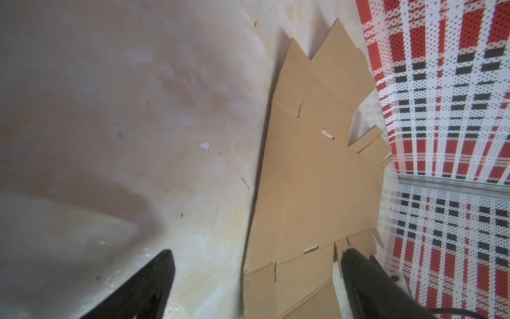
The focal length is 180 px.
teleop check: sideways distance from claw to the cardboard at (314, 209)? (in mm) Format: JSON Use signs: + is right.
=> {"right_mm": 76}
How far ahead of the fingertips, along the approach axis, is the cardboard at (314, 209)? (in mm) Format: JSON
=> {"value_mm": 121}
